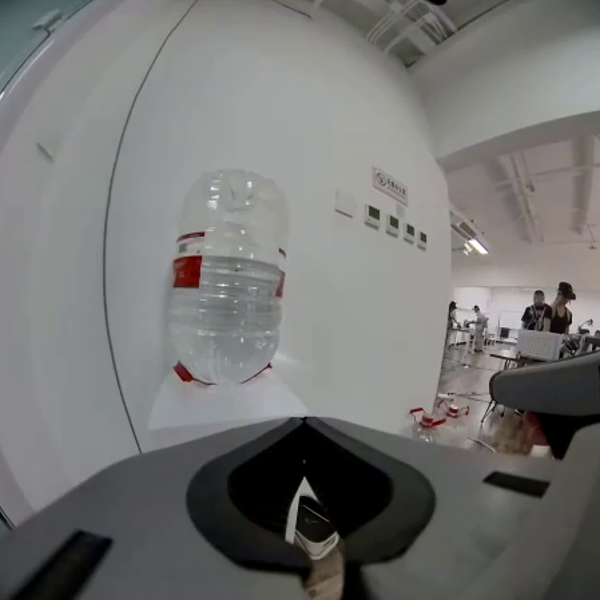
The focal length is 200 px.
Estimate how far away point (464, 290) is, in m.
5.570
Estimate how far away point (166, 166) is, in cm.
43.2
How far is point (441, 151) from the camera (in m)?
1.052
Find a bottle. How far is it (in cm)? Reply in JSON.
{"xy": [226, 278], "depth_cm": 34.5}
